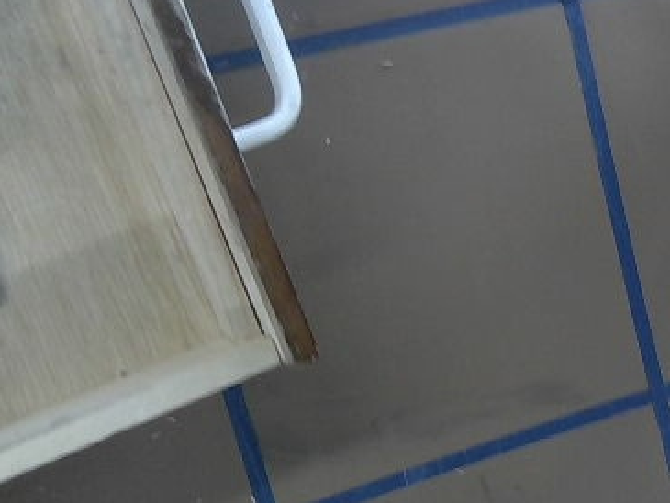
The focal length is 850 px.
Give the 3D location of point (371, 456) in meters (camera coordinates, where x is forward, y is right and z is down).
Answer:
(0.464, 0.020, 0.112)

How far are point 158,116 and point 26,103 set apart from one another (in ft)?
0.168

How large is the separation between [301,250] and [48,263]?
161 millimetres

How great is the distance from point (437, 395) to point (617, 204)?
0.152 metres

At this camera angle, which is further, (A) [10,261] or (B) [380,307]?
(B) [380,307]

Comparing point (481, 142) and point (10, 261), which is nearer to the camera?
point (10, 261)

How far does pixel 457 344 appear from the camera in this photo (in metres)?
0.470

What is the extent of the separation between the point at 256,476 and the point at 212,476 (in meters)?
0.023

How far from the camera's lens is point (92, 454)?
1.445 feet

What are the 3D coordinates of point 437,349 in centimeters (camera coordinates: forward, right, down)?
(46.8, 5.7, 5.4)

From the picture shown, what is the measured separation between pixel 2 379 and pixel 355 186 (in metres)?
0.210

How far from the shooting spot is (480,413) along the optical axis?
1.552 ft

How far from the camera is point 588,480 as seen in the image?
485 millimetres

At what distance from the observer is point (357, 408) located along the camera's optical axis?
0.462m

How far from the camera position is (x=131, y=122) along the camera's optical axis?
0.324 metres

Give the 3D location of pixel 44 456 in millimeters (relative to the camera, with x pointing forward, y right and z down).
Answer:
(276, -91, 65)

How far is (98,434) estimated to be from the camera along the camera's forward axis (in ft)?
0.918

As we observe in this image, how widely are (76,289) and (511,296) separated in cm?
24.7

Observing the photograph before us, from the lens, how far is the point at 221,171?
0.889 ft

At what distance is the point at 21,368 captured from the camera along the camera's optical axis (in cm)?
31.5

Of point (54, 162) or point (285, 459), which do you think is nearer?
point (54, 162)
